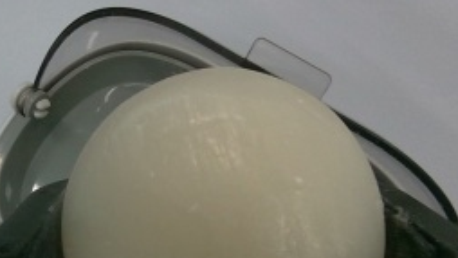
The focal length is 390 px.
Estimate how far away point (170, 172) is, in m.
0.072
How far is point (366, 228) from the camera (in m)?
0.075
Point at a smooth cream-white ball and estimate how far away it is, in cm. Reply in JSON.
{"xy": [220, 230], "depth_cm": 7.1}
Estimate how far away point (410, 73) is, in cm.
14.9
